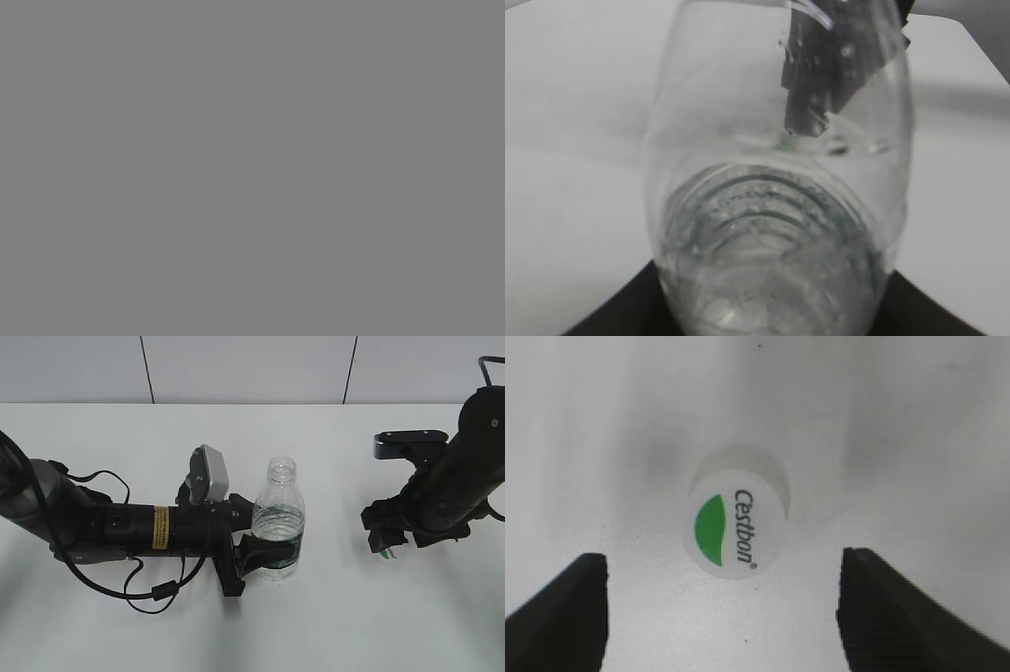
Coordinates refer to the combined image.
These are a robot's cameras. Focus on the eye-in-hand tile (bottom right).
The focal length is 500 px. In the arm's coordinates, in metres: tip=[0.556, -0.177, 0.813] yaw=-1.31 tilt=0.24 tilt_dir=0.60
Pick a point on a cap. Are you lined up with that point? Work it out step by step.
Cap: at (735, 522)
Where the gripper would land: (729, 557)
Gap right in the image ~ 0.001 m
Gap up in the image ~ 0.009 m
Image right, in the arm's axes = (cos(yaw), sin(yaw)) = (cos(-1.31), sin(-1.31)) = (0.258, -0.966)
Image up, in the arm's axes = (-sin(yaw), cos(yaw)) = (0.966, 0.258)
Move = gap right * image right + gap up * image up = 0.001 * (0.258, -0.966) + 0.009 * (0.966, 0.258) = (0.009, 0.001) m
New position = tip + move = (0.556, -0.177) + (0.009, 0.001) = (0.565, -0.176) m
Distance to move = sqrt(0.009**2 + 0.001**2) = 0.009 m
Lined up (within 0.02 m)? 0.009 < 0.02, so yes
